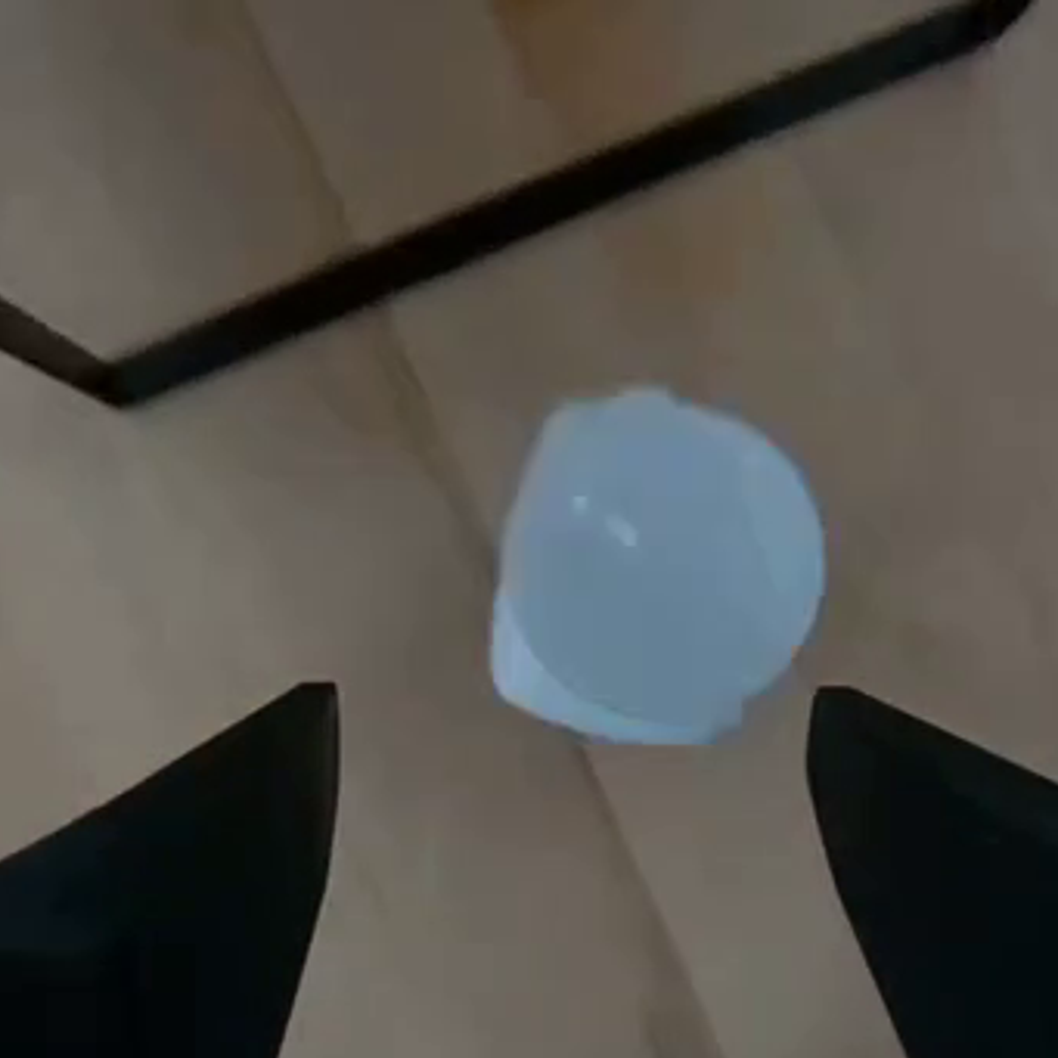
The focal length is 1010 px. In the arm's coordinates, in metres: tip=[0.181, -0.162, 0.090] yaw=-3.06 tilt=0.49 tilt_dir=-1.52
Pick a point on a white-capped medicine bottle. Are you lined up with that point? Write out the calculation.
White-capped medicine bottle: pixel (656, 566)
Spot straight below the gripper: (578, 738)
Gap right in the picture ≈ 0.009 m
Gap up in the picture ≈ 0.020 m
Picture right, in the arm's axes = (cos(yaw), sin(yaw)) = (cos(-3.06), sin(-3.06)) = (-0.997, -0.082)
Picture up, in the arm's axes = (-sin(yaw), cos(yaw)) = (0.082, -0.997)
Move = gap right · picture right + gap up · picture up = 0.009 · (-0.997, -0.082) + 0.020 · (0.082, -0.997) = (-0.007, -0.021) m
New position = tip + move = (0.181, -0.162) + (-0.007, -0.021) = (0.174, -0.183) m
Distance to move = √((-0.007)² + (-0.021)²) = 0.022 m
Lined up (within 0.02 m)? 0.022 ≥ 0.02, so no
